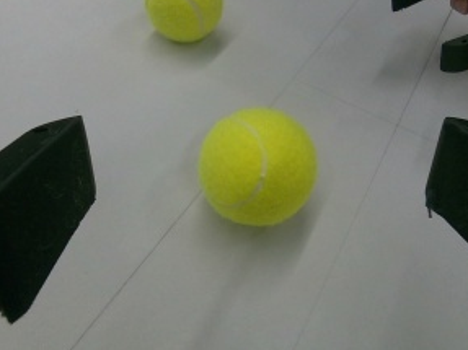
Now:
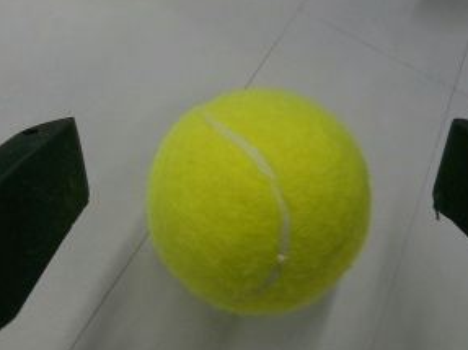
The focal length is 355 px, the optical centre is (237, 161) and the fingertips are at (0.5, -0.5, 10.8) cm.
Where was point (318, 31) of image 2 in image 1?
[306, 91]
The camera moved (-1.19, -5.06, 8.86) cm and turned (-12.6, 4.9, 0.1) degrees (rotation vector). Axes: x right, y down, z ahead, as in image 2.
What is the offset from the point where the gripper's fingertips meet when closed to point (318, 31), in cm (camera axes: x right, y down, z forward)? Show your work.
Match in image 1: (306, 91)
Lens distortion: small
With the camera's turn undone = (306, 91) rotated by (12.6, -4.9, -0.1) degrees = (278, 6)
Parallax in x = 278 − 318 = -40 px
Pixels from centre = 278 − 237 = 41 px
Depth = (focal length × move right − pixels from centre × move ahead) ÷ parallax = (355 × (-1.19) − 41 × 8.86) ÷ (-40) = (-422.45 − 363.26) ÷ (-40) = -785.71 ÷ (-40) = 19.6 cm
Right of the camera = (x − centre x) × depth ÷ focal length = (318 − 237) × 19.6 ÷ 355 = 4.5 cm
Down from the camera = (y − centre y) × depth ÷ focal length = (31 − 161) × 19.6 ÷ 355 = -7.2 cm
Offset = (right, down, depth) − fingertips = (4.5, -7.2, 19.6) − (0.5, -0.5, 10.8) = (4.0, -6.7, 8.8) cm
Would the fingertips close on that exact spot? no
